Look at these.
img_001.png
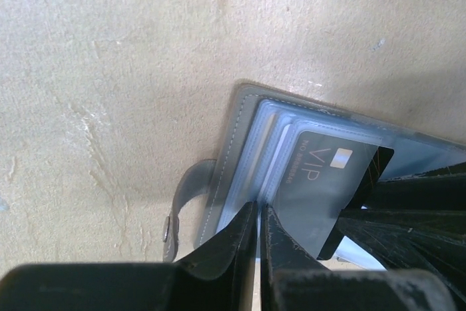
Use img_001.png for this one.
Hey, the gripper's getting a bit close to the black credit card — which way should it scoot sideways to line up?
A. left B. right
B.
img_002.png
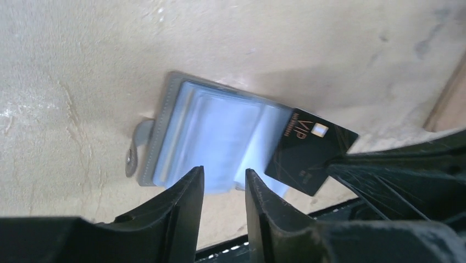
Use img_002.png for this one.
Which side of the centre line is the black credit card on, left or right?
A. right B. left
A.
